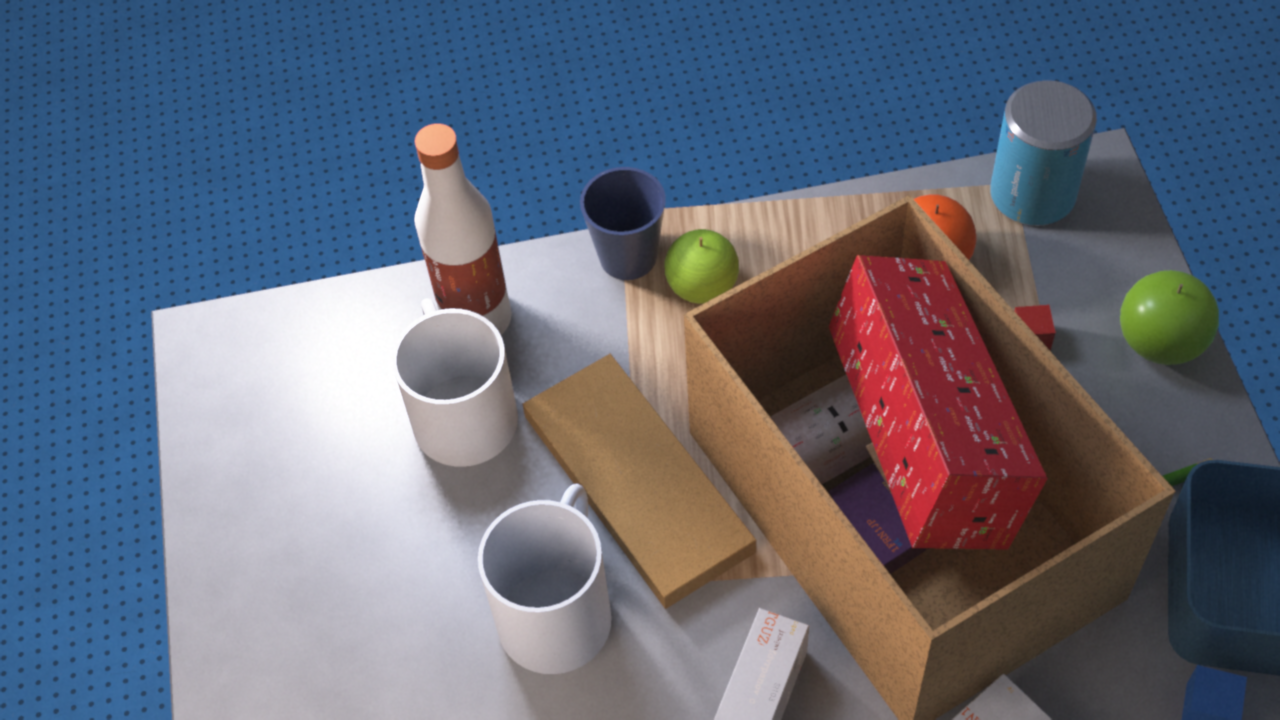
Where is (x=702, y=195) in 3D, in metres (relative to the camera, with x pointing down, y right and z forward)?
(-0.236, 0.090, 2.468)

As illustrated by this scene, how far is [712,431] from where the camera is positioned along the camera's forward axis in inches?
52.25

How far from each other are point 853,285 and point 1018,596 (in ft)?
0.869

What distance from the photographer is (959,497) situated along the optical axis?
1.124 meters

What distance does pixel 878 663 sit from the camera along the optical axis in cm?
122.8

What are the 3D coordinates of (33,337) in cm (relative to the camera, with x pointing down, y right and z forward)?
(-3.1, -84.2, 239.2)

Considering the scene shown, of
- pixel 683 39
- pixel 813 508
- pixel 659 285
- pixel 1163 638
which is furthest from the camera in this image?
pixel 683 39

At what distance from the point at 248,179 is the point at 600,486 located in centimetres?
135.3

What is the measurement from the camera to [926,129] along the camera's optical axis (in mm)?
2513

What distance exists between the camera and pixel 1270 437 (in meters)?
2.209

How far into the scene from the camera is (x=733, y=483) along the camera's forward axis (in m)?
1.344

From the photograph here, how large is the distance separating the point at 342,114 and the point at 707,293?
4.282ft

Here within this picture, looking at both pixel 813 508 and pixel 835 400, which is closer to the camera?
pixel 813 508

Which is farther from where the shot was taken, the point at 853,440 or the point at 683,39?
the point at 683,39

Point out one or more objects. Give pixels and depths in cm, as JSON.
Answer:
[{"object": "can", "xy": [1042, 152], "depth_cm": 139.9}]

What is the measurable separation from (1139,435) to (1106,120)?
1.241m

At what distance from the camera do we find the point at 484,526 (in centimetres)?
135.4

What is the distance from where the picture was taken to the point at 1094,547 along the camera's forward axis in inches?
45.08
